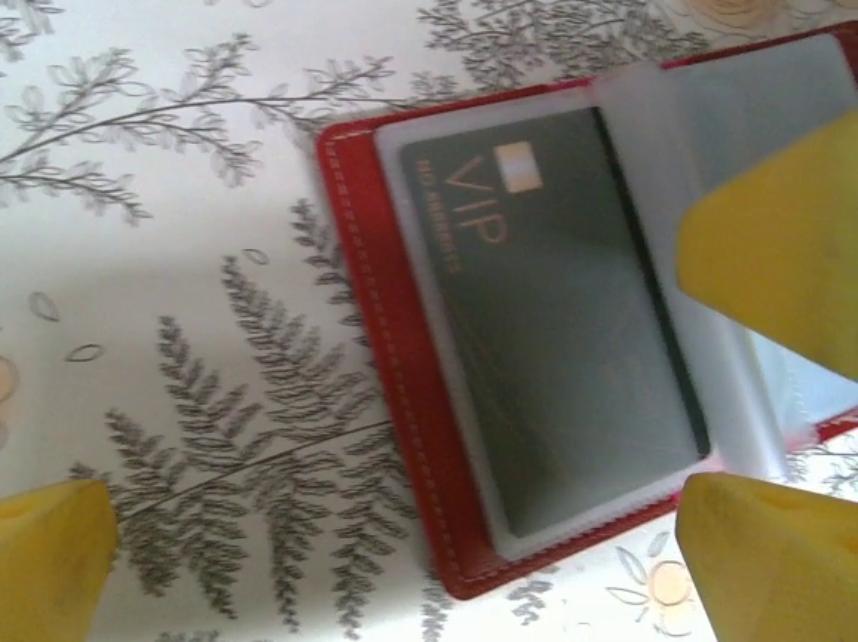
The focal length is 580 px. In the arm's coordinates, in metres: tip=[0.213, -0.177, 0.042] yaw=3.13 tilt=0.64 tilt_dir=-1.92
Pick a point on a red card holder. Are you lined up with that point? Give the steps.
Red card holder: at (373, 337)
Spot straight below the gripper: (364, 473)
Error right in the image ~ 0.001 m
Error up in the image ~ 0.029 m
Image right, in the arm's axes = (cos(yaw), sin(yaw)) = (cos(3.13), sin(3.13)) = (-1.000, 0.012)
Image up, in the arm's axes = (-sin(yaw), cos(yaw)) = (-0.012, -1.000)
Move = error right * image right + error up * image up = 0.001 * (-1.000, 0.012) + 0.029 * (-0.012, -1.000) = (-0.001, -0.029) m
Target = tip + move = (0.213, -0.177) + (-0.001, -0.029) = (0.212, -0.206) m
Distance to move = sqrt((-0.001)**2 + (-0.029)**2) = 0.029 m
Lined up (within 0.02 m)? 0.029 >= 0.02, so no
